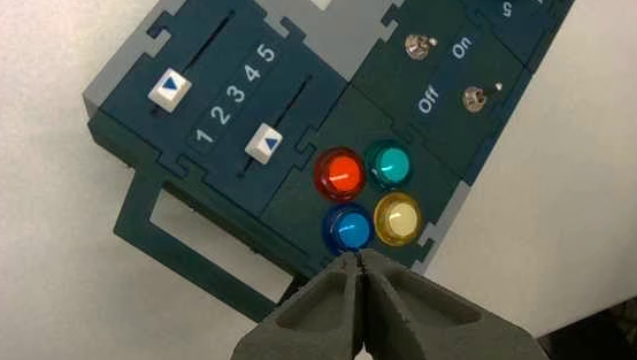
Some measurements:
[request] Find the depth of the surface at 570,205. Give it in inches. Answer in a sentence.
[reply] In this image, the depth of the surface at 570,205 is roughly 18.8 in.
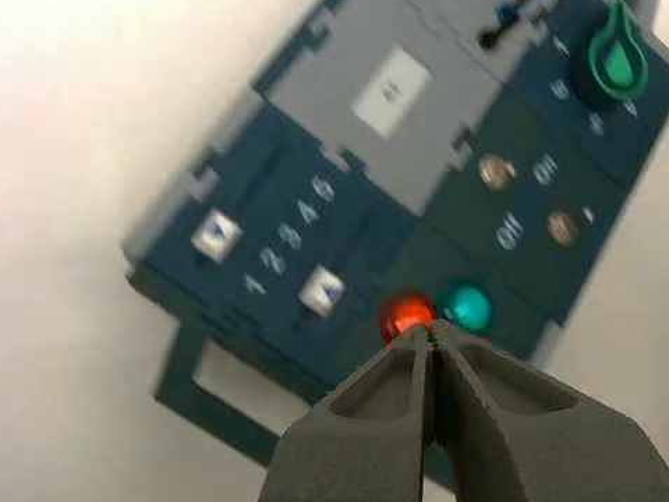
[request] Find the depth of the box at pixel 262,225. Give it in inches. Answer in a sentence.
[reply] In this image, the depth of the box at pixel 262,225 is roughly 11.8 in.
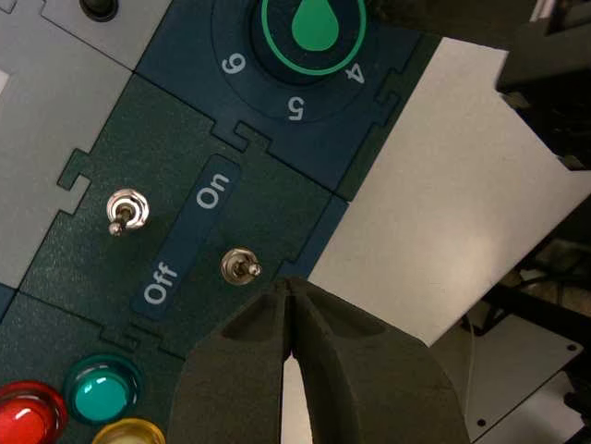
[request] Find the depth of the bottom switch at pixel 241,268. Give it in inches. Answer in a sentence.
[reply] In this image, the depth of the bottom switch at pixel 241,268 is roughly 7.0 in.
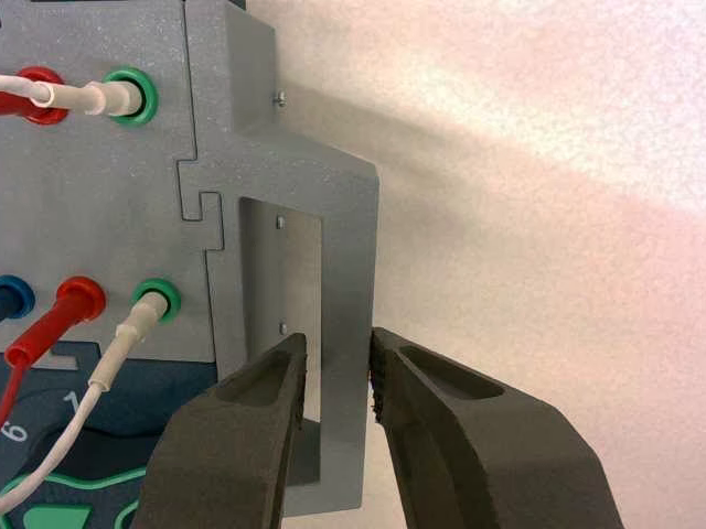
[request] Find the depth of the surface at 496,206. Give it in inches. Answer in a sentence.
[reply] In this image, the depth of the surface at 496,206 is roughly 8.7 in.
